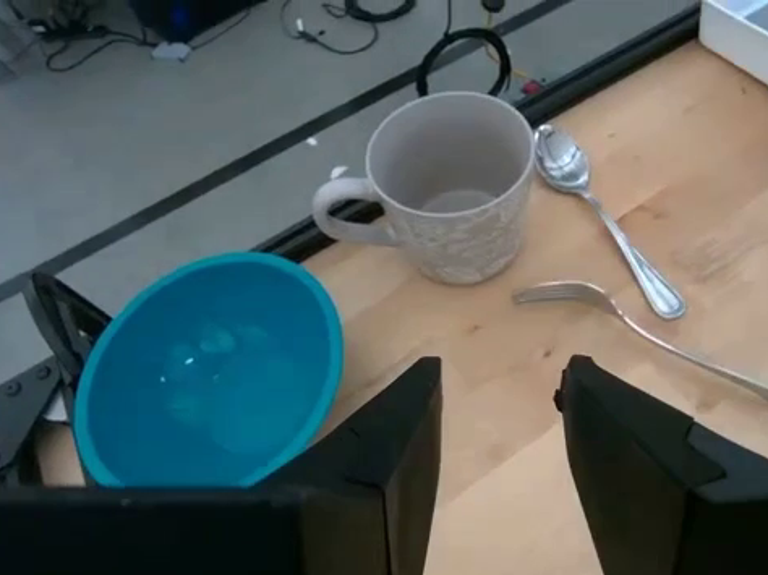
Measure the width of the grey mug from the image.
~105 mm
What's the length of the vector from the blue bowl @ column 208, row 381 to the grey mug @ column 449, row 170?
~219 mm
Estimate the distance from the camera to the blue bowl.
~342 mm
